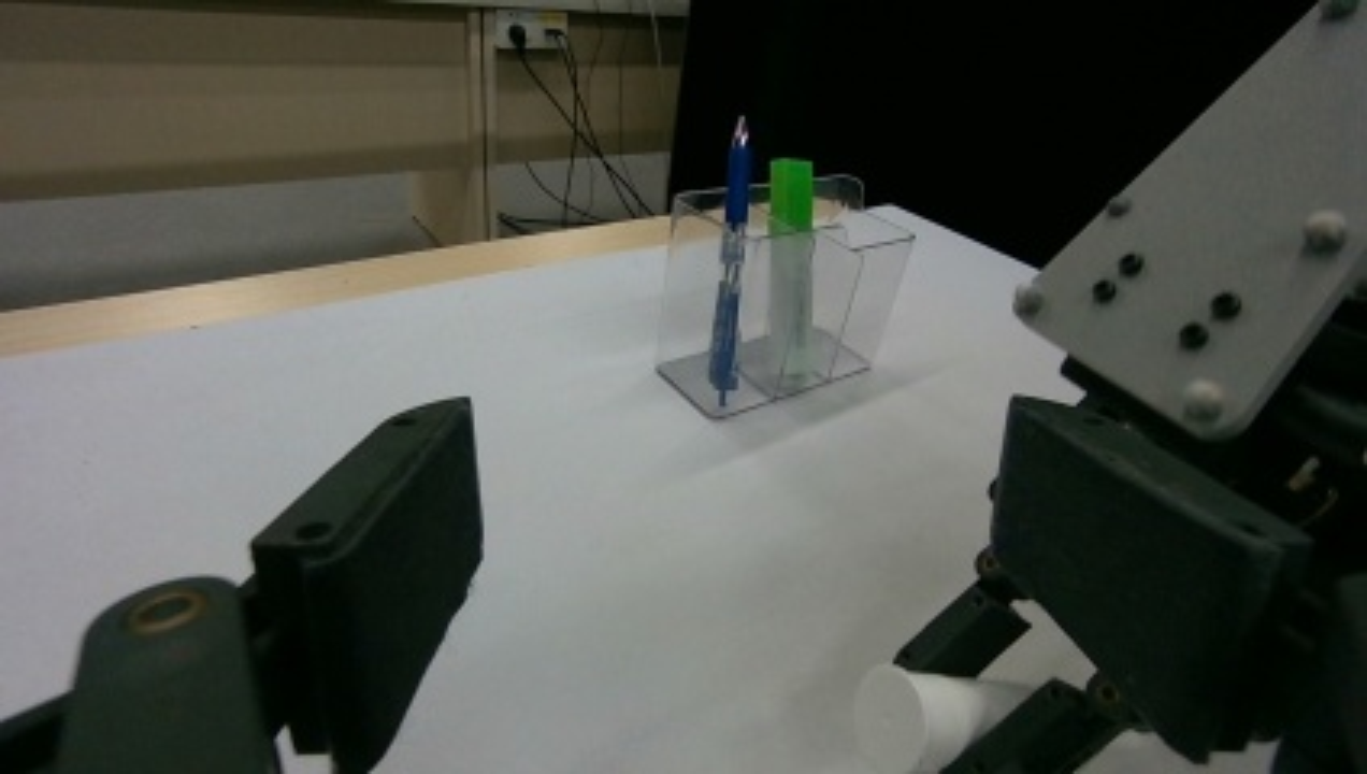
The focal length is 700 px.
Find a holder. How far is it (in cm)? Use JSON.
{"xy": [823, 269], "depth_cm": 34.6}
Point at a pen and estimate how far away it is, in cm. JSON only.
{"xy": [723, 378], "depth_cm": 35.5}
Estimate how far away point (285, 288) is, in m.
0.47
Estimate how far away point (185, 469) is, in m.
0.29
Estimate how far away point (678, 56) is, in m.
1.76
